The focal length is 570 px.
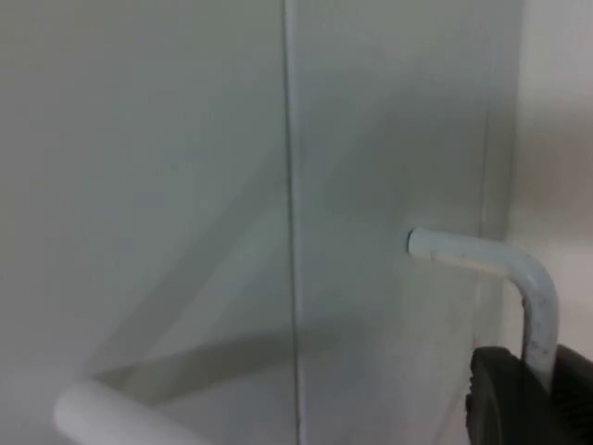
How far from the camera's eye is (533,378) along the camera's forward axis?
4.05 inches

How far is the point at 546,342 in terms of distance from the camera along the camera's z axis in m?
0.109

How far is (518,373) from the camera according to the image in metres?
0.104

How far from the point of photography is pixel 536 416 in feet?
0.293

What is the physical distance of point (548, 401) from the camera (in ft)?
0.309

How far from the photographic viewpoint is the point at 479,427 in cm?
11.3

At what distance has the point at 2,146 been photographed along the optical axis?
0.072 meters
